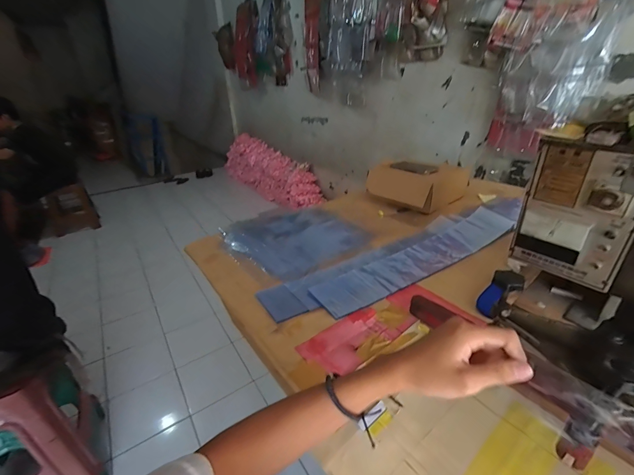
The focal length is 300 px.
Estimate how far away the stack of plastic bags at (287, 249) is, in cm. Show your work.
Edge pixels: (222, 232), (370, 239)
Real span ≈ 42.4 cm
Span in pixels = √((370 - 222)² + (239 - 232)²) = 148 px
Distance = focal length · real span / span in pixels = 300 · 42.4 / 148 = 85.9 cm
